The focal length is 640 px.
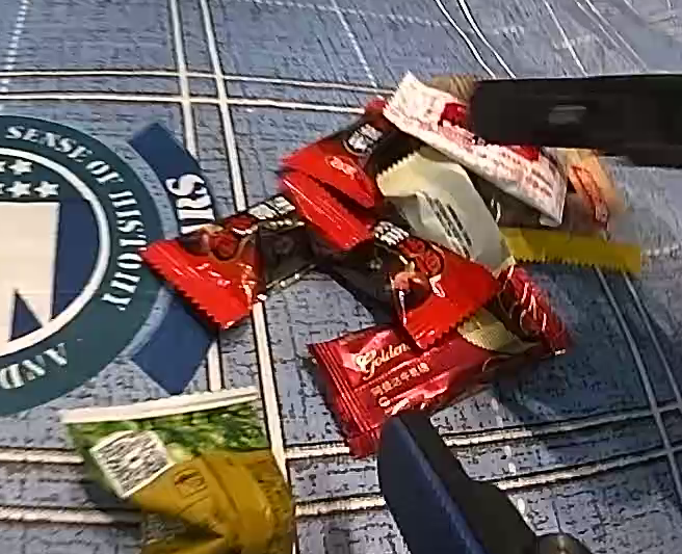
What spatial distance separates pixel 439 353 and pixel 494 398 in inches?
1.07

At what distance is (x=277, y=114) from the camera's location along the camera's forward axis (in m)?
0.240

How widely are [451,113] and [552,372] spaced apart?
9.4cm

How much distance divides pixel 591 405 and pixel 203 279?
0.433ft

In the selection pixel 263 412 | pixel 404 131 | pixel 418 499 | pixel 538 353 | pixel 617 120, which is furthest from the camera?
pixel 404 131

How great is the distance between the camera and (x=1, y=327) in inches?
6.09

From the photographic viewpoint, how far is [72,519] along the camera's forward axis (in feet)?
0.433

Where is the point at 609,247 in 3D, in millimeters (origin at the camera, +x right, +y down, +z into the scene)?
(108, -10, 239)

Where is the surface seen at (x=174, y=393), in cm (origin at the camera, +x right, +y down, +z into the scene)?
(-4.2, 3.0, 16.0)

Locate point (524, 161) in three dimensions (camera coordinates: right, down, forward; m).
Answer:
(0.065, -0.038, 0.215)

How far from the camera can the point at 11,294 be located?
0.530 feet

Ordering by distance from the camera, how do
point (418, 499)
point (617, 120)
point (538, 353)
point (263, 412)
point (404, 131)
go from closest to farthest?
point (418, 499) → point (617, 120) → point (263, 412) → point (538, 353) → point (404, 131)

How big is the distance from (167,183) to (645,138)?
5.75 inches

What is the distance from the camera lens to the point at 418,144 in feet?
0.706

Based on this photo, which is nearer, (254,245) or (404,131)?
(254,245)

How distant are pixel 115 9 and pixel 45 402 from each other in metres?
0.193

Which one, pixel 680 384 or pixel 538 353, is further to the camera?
pixel 680 384

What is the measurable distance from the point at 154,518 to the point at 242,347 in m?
0.066

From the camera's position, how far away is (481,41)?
328 mm

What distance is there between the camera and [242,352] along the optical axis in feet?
0.570

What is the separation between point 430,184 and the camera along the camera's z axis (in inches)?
8.09

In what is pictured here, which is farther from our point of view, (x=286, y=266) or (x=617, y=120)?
(x=286, y=266)

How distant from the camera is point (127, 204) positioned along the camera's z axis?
19.3 cm
